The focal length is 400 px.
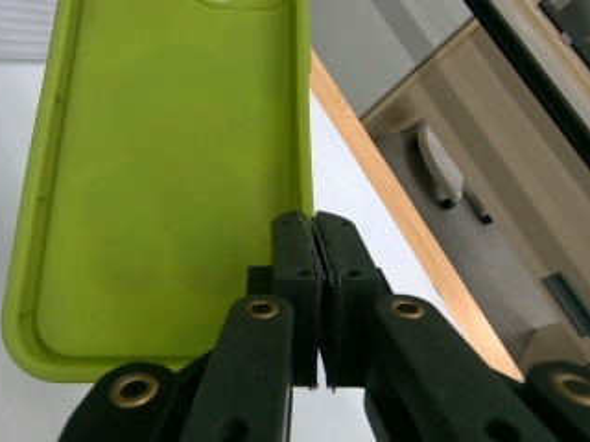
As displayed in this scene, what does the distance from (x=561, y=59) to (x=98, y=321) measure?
137.9 centimetres

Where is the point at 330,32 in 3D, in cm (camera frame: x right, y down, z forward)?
(13.7, -72.9, 154.9)

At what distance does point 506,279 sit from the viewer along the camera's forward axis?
76.59 inches

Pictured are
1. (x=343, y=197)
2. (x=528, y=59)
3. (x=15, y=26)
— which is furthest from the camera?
(x=528, y=59)

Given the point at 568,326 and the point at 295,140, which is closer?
the point at 295,140

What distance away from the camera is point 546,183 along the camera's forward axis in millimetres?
1251

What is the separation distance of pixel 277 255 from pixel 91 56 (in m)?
0.08

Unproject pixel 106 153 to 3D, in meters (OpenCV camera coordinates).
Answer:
(-0.050, -0.018, 0.104)

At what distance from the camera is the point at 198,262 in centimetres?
10.0

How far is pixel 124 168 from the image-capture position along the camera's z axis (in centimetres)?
10.3

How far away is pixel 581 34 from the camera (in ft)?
5.58

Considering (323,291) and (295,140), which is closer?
(323,291)

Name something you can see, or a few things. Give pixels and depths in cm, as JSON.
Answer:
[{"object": "case", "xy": [161, 166], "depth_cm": 10.4}]

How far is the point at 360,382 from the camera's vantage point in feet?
0.26

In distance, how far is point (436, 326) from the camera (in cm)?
6.5

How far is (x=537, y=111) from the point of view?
122.1cm

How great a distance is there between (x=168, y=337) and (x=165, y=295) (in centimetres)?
1.0

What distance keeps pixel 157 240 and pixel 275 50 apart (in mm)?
66
